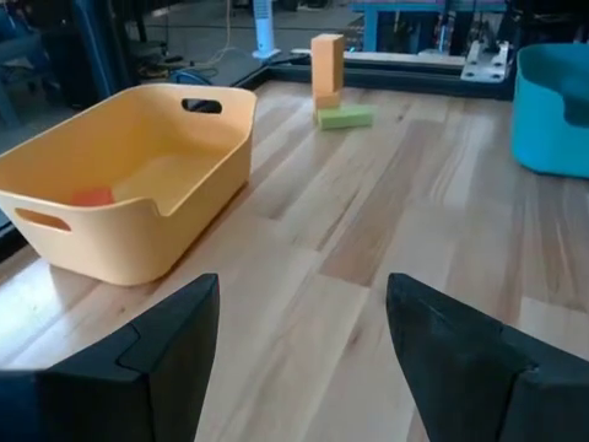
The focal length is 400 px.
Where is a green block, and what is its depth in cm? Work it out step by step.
Location: (351, 116)
Endpoints: (318, 119), (373, 114)
Size in the image = sqrt((373 - 318)**2 + (119 - 114)**2) = 55 px
Actual size ~ 6.5 cm
Depth = focal length * actual size / size in the image = 400 * 6.5 / 55 = 47.3 cm
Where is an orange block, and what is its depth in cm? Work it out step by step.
Location: (327, 44)
Endpoints: (312, 63), (342, 63)
Size in the image = 342 - 312 = 30 px
Actual size ~ 3.6 cm
Depth = focal length * actual size / size in the image = 400 * 3.6 / 30 = 48.0 cm
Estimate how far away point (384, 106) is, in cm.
51.3
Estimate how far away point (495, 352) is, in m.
0.065
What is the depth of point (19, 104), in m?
3.362
